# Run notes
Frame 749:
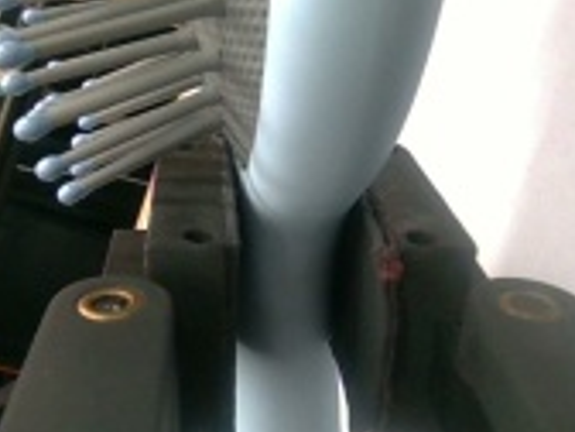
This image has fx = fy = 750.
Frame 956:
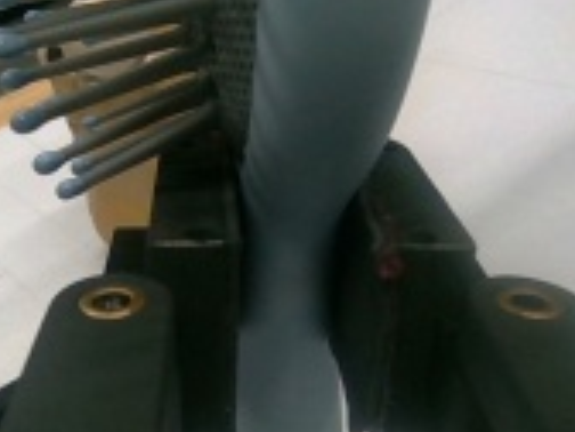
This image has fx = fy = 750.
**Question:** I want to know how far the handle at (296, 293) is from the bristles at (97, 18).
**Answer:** Close to 4.3 centimeters.

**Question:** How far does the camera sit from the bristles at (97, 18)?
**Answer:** Roughly 9.5 centimeters from the viewpoint.

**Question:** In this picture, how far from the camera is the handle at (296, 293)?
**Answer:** Somewhere near 9.7 centimeters.

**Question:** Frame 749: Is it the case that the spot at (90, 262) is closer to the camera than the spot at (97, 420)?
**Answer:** no

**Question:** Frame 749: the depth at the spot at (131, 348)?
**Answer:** The camera is 7.0 centimeters from the spot at (131, 348).

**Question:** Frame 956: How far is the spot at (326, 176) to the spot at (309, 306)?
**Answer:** 1.9 centimeters

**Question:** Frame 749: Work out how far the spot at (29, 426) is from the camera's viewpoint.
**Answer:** Somewhere near 6.0 centimeters.

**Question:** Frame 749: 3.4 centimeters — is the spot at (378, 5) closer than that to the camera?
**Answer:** no

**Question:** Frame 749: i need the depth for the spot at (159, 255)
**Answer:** Somewhere near 8.2 centimeters.

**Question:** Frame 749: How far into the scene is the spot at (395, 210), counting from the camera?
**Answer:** The spot at (395, 210) sits about 9.1 centimeters away.

